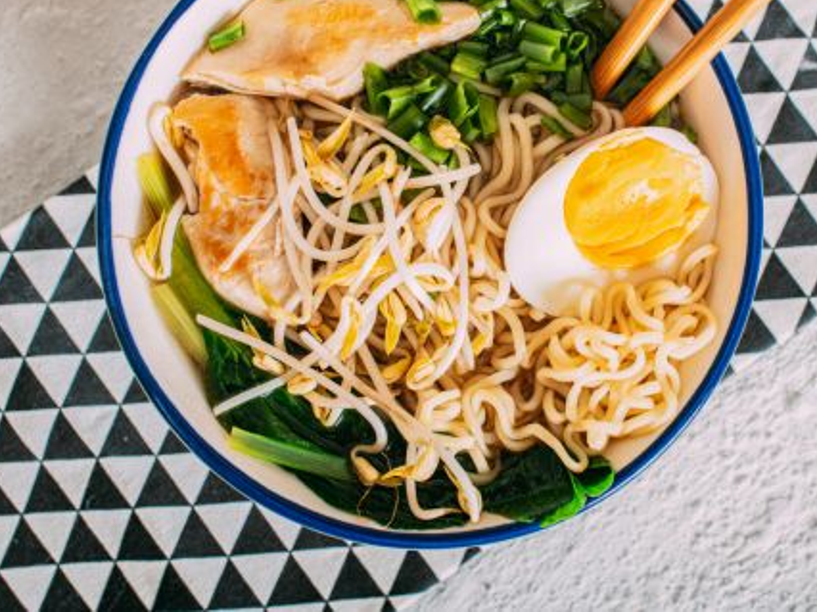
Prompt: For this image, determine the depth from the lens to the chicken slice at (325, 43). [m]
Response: Around 0.449m.

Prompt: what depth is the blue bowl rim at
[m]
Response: 0.427m.

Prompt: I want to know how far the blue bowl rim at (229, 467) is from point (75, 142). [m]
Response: 0.123m

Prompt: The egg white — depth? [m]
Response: It's roughly 0.444m from the lens.

